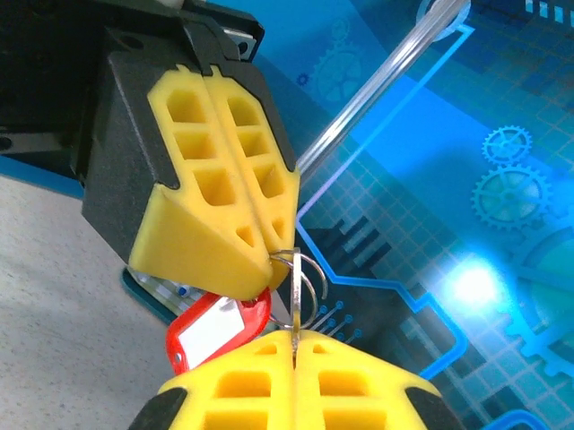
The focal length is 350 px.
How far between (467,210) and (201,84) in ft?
2.22

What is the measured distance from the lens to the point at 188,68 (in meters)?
0.10

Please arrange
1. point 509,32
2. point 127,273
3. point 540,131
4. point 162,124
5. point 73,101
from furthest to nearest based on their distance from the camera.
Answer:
point 509,32, point 540,131, point 127,273, point 73,101, point 162,124

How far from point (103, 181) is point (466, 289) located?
2.183ft

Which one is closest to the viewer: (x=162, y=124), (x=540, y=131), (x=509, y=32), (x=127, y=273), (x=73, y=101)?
(x=162, y=124)

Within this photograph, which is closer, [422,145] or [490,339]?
[490,339]

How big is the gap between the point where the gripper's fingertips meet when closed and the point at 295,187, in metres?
0.05

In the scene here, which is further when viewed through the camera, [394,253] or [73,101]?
[394,253]

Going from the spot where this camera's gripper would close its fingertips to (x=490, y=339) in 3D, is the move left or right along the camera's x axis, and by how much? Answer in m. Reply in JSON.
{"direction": "right", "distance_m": 0.339}

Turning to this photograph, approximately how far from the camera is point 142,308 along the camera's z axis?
555 millimetres

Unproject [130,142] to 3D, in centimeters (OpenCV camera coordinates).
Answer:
(-3.8, -1.8, 8.5)

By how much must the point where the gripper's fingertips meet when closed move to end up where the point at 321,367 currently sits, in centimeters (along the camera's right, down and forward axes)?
(0.5, -0.5, -2.2)

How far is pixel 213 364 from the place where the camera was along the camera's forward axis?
2.83 inches

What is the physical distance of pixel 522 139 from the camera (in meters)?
0.64

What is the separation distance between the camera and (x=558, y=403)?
512 millimetres

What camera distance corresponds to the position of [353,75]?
82.7 cm

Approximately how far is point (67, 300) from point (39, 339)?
2.76 inches

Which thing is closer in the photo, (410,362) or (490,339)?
(490,339)

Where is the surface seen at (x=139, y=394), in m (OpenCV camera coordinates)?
(-0.191, 0.226, 0.447)

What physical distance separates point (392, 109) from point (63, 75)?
0.83 metres

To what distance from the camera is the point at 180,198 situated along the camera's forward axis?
8.4cm

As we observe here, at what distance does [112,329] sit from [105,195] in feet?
1.52

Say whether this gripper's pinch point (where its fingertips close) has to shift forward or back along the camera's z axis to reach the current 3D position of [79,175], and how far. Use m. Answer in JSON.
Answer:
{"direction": "forward", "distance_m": 0.033}

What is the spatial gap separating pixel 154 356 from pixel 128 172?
49.1 centimetres

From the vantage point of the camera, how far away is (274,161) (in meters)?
0.11

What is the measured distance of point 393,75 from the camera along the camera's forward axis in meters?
0.84

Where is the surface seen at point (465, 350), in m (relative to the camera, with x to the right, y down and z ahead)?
(0.307, 0.230, 0.604)
